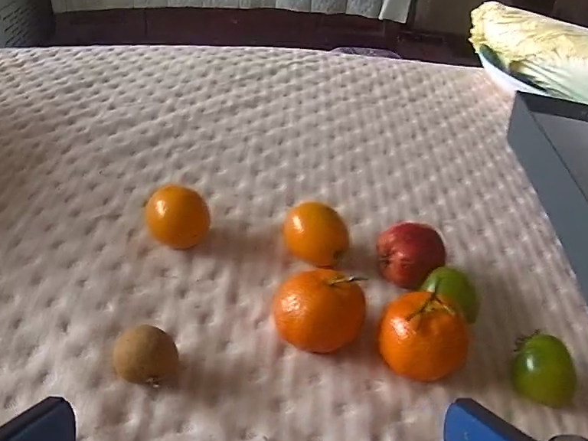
Operator: Once the picture is given a quarter turn to the left, is the orange fruit at x=316, y=306 positioned lower or higher than the small fruit at x=176, y=213?
Robot: higher
Operator: If tape were laid horizontally from the left edge of the picture, which would it reach using less tape, the orange fruit at x=316, y=306 or the small fruit at x=176, y=213?
Robot: the small fruit
